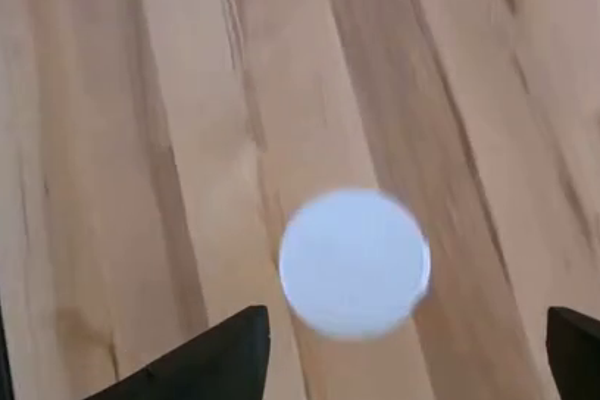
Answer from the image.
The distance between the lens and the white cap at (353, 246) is 14.4cm.
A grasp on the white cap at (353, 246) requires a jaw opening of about 4.5cm.
